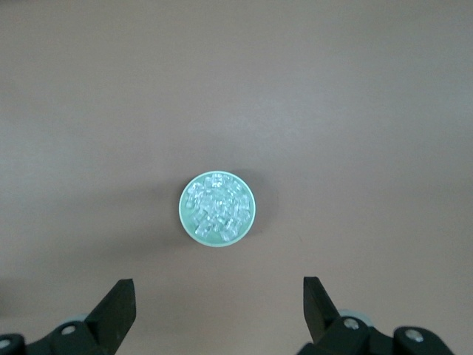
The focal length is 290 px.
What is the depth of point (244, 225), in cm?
52.2
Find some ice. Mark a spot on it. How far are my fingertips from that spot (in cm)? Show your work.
Where the fingertips would meet: at (219, 282), depth ≈ 16.4 cm
Ice: at (218, 208), depth ≈ 52.9 cm
Forward = object depth - fingertip depth = 52.9 - 16.4 = 36.5 cm
Right of the fingertips ≈ -2.6 cm
Down from the fingertips ≈ -0.5 cm
Distance = √(forward² + right² + down²) = √(36.5² + (-2.6)² + (-0.5)²) = 36.6 cm
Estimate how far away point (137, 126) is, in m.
0.54
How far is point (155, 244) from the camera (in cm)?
55.9
